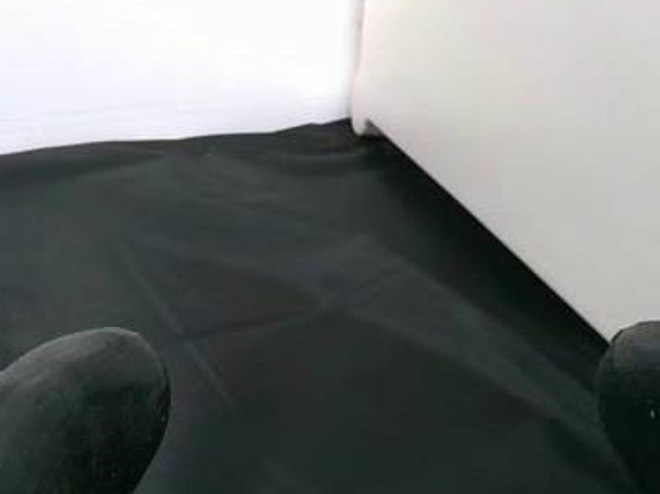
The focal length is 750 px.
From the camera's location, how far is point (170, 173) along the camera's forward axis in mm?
474

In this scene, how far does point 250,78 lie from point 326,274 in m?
0.214

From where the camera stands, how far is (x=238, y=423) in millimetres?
288

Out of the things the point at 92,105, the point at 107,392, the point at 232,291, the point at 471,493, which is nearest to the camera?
the point at 107,392

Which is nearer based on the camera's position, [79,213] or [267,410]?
[267,410]

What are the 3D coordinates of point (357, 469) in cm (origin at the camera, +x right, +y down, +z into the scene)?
(1.0, 8.3, 27.2)

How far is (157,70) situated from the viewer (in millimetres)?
512

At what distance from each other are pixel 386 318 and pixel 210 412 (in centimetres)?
10.4

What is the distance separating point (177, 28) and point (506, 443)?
0.359 metres

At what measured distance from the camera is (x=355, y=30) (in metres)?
0.570

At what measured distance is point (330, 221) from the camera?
0.436m

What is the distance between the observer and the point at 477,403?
309mm

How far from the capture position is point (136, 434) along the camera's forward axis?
0.090m

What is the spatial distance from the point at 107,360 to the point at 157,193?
37.4 cm

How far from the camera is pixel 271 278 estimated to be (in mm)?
380

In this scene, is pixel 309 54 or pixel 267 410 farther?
pixel 309 54

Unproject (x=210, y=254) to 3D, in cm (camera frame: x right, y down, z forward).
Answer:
(-6.3, 0.4, 39.5)

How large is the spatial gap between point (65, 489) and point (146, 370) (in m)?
0.025

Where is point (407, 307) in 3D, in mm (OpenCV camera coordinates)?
(38, 30, 365)

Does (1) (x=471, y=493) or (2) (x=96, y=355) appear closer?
(2) (x=96, y=355)

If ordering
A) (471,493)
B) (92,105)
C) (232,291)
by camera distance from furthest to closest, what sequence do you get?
(92,105) > (232,291) > (471,493)

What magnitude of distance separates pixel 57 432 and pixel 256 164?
432 mm

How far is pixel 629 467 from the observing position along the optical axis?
0.310ft
